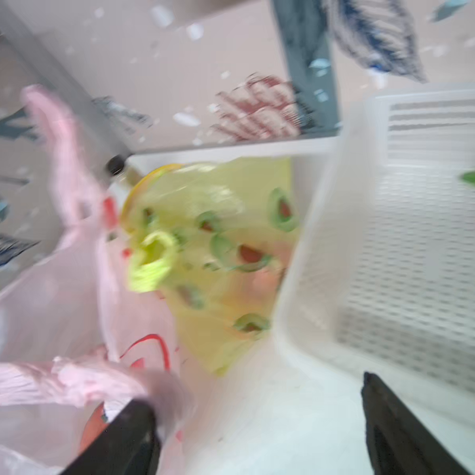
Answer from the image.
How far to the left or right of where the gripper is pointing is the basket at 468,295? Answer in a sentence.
Laterally, the basket at 468,295 lies away from the gripper tips by 22.8 centimeters right.
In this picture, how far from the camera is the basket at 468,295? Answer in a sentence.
The distance between the camera and the basket at 468,295 comes out to 29.8 centimeters.
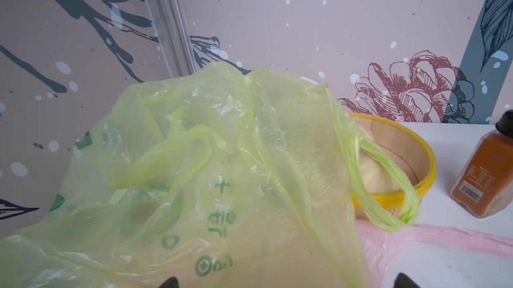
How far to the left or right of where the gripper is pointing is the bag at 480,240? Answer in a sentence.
Laterally, the bag at 480,240 lies away from the gripper tips by 20.8 centimeters right.
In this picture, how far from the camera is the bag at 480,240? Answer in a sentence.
The distance between the camera and the bag at 480,240 comes out to 22.3 centimeters.
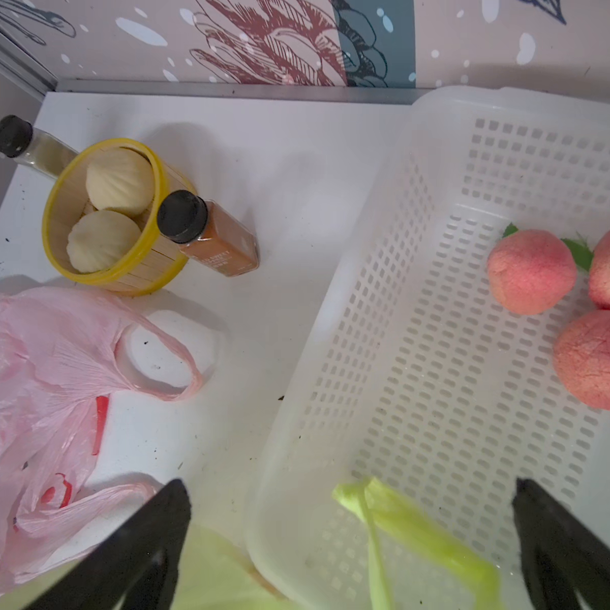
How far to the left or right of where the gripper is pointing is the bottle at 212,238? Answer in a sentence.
Laterally, the bottle at 212,238 lies away from the gripper tips by 12.6 centimeters left.
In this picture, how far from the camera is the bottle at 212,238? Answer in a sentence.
The distance between the camera and the bottle at 212,238 comes out to 31.2 centimeters.
